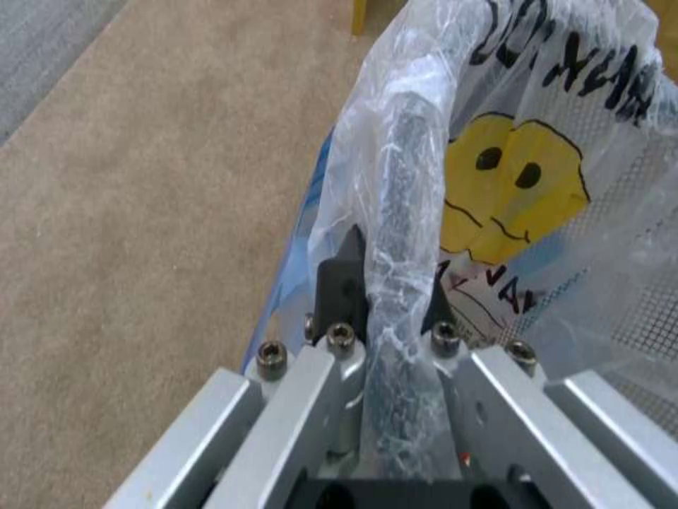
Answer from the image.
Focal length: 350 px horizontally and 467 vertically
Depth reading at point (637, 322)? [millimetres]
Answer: 188 mm
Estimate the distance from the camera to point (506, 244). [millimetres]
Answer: 219 mm
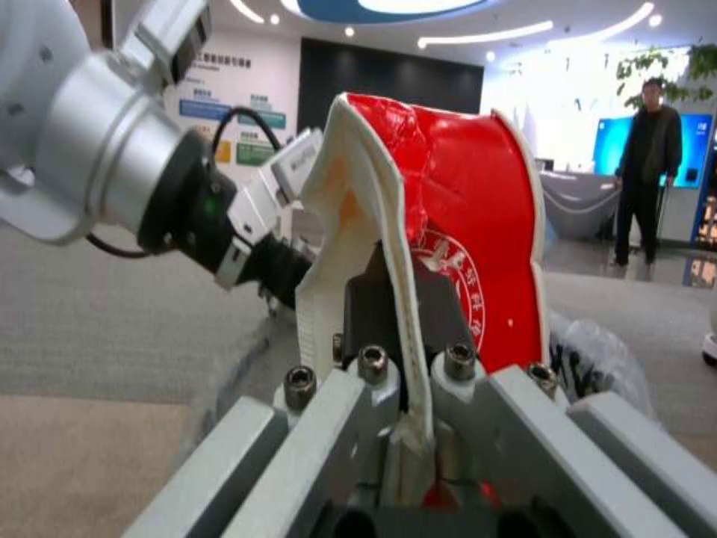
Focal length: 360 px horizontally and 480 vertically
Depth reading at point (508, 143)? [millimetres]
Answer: 165 mm
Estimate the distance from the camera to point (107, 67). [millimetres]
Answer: 195 mm
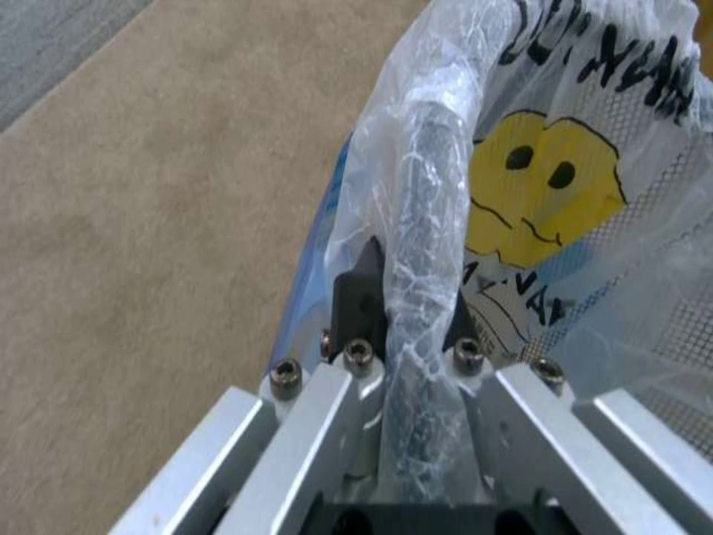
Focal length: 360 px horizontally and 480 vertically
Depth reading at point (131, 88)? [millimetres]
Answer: 614 mm
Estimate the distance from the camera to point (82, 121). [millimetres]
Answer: 564 mm
